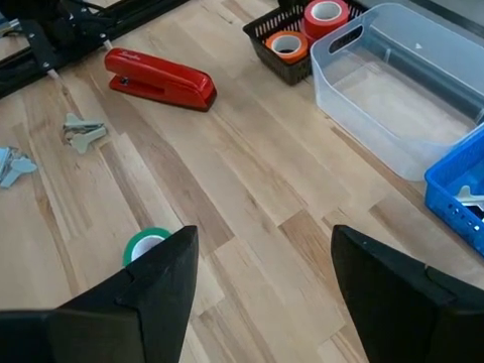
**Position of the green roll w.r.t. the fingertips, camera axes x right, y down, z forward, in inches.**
(-4.3, 1.6, 9.8)

